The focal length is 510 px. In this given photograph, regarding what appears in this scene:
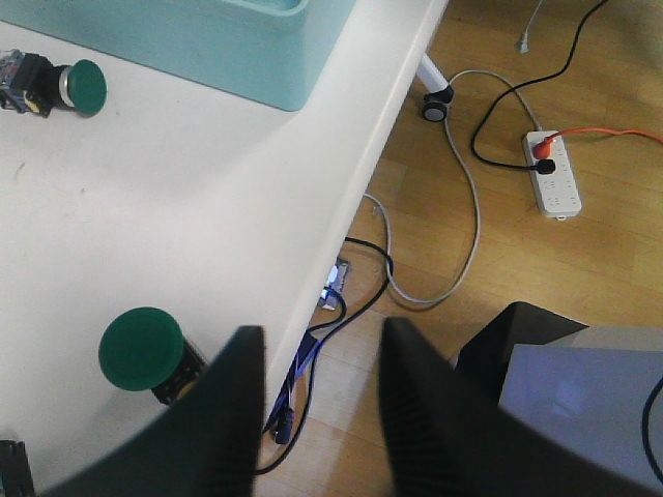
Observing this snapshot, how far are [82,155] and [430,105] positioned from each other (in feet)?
3.11

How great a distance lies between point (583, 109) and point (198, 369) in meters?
1.25

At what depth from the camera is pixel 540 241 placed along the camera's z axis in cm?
112.7

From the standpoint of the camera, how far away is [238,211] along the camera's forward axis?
0.34m

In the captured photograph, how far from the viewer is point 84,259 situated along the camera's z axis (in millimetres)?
333

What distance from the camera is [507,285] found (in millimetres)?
1091

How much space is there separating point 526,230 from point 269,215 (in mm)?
928

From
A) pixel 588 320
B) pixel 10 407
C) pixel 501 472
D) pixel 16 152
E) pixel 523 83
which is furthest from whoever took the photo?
pixel 523 83

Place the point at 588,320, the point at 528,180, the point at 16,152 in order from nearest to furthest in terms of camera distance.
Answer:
the point at 16,152, the point at 588,320, the point at 528,180

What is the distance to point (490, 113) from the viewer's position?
1.26 metres

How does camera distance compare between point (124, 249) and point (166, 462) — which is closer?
point (166, 462)

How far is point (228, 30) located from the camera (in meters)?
0.31

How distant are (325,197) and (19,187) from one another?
21.2 cm

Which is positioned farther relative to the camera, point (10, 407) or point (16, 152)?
point (16, 152)

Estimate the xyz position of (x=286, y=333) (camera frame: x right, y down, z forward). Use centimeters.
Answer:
(-2.8, 6.6, 31.1)

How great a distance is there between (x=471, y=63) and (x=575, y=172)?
378 mm

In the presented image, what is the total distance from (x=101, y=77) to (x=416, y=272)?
2.769 ft

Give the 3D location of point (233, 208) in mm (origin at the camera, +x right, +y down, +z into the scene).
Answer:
(-67, -12, 346)

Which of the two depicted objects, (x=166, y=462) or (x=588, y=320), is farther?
(x=588, y=320)

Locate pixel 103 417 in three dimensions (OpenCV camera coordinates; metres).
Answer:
(-0.131, 0.110, 0.293)

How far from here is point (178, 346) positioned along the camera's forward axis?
0.776 feet

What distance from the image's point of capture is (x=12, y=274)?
0.33 metres

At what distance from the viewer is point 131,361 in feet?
0.76
